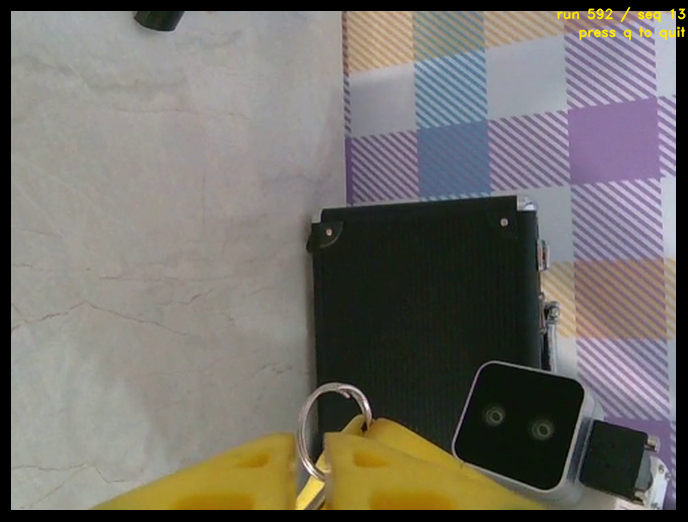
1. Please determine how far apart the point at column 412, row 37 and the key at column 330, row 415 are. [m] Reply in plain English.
Roughly 0.485 m.
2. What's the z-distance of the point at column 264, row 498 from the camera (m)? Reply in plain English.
Approximately 0.068 m.
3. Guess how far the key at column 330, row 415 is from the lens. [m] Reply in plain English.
Approximately 0.506 m.
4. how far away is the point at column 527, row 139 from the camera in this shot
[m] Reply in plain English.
Somewhere near 0.636 m.
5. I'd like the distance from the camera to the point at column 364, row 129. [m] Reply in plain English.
Roughly 0.706 m from the viewpoint.
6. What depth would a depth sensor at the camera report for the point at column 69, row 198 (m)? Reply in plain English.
0.257 m from the camera.
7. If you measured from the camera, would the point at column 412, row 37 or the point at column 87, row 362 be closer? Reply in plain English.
It's the point at column 87, row 362.
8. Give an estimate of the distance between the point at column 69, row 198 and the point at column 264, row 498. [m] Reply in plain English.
They're about 0.238 m apart.
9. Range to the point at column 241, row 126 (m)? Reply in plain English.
The depth is 0.418 m.
